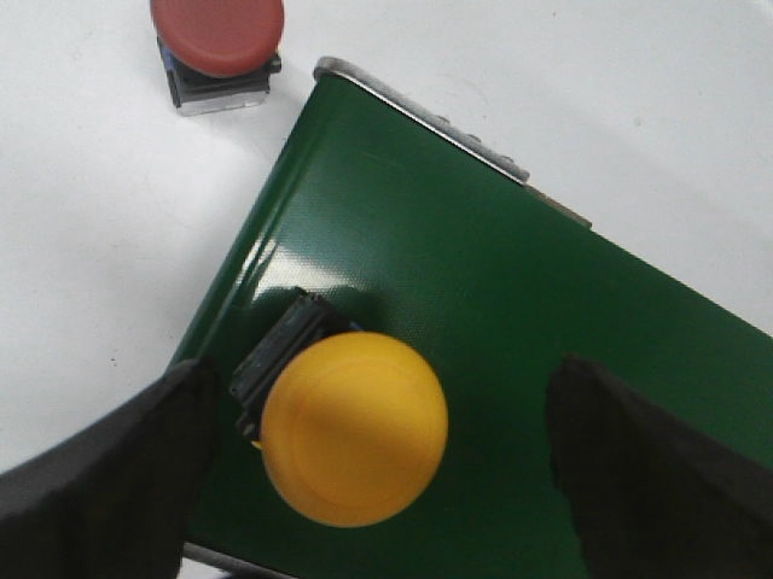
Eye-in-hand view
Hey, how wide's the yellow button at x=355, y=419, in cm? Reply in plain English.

For the yellow button at x=355, y=419, the width is 4.2 cm.

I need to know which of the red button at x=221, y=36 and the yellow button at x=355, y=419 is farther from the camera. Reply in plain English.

In this photo, of the red button at x=221, y=36 and the yellow button at x=355, y=419, the more distant one is the red button.

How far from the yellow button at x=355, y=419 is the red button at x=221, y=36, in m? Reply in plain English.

The yellow button at x=355, y=419 lies at a distance from the red button at x=221, y=36 of about 0.120 m.

